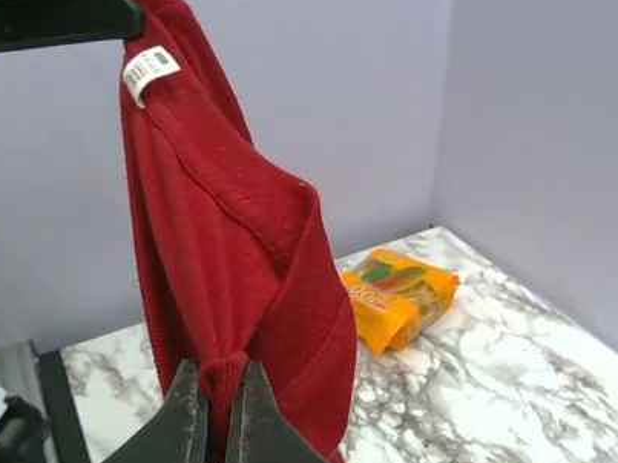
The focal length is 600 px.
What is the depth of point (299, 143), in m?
0.938
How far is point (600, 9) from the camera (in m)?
0.709
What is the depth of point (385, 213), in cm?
109.3
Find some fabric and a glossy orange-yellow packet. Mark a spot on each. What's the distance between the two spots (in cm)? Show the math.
Fabric: pixel (241, 285), depth: about 16.7 cm
Glossy orange-yellow packet: pixel (397, 293), depth: about 86.2 cm
Difference in the image plane: about 20.9 cm
Depth difference = 86.2 - 16.7 = 69.5 cm
Distance = sqrt(difference in the image plane^2 + depth difference^2) = sqrt(20.9^2 + 69.5^2) = 72.6 cm
